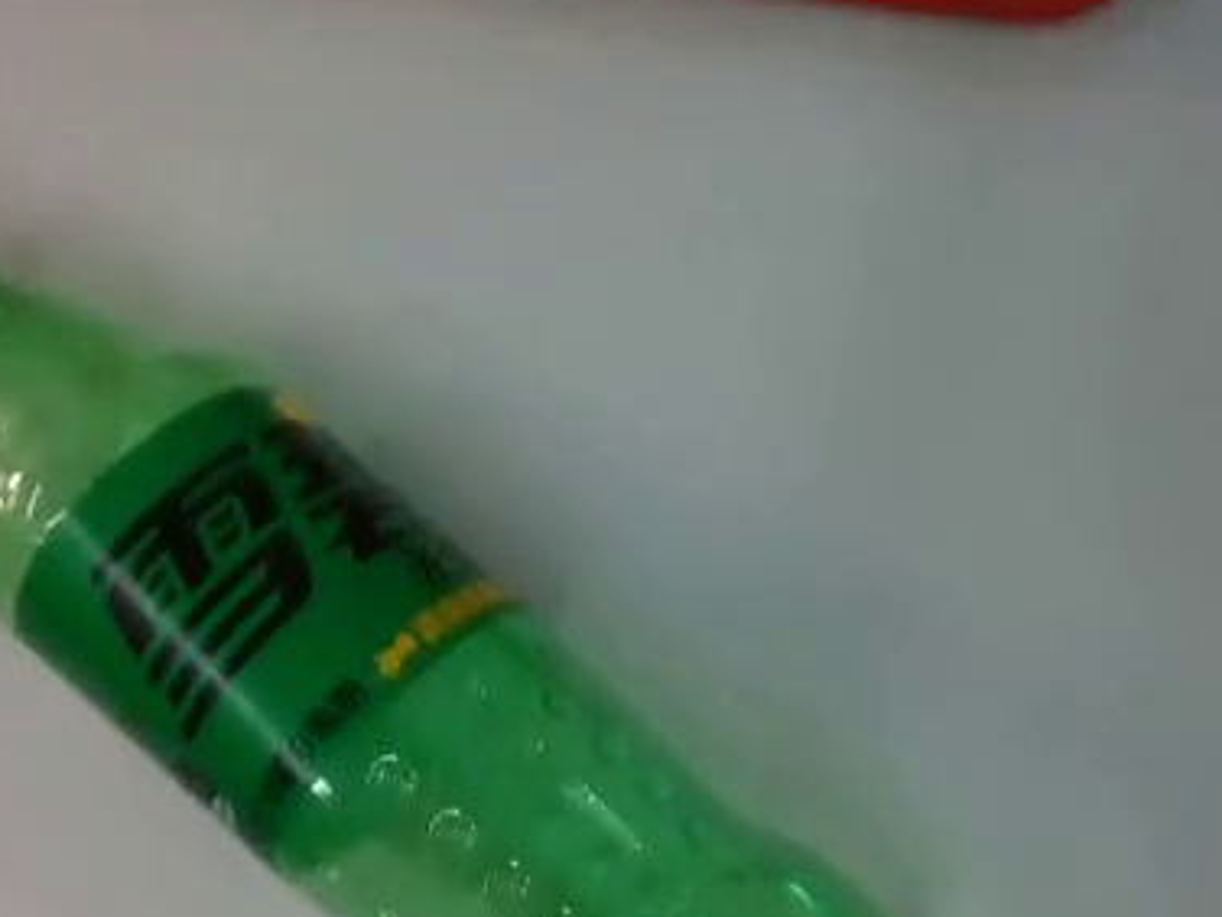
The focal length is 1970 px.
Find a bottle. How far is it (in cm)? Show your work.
Position in the image: (290, 638)
Endpoints: (208, 808), (442, 538)
Apparent size = √((442 − 208)² + (808 − 538)²) = 357 px
True size ≈ 5.9 cm
Distance from the camera = focal length × true size ÷ apparent size = 1970 × 5.9 ÷ 357 = 32.6 cm
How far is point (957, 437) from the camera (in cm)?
37.6
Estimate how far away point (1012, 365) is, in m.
0.38
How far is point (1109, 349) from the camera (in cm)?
37.6
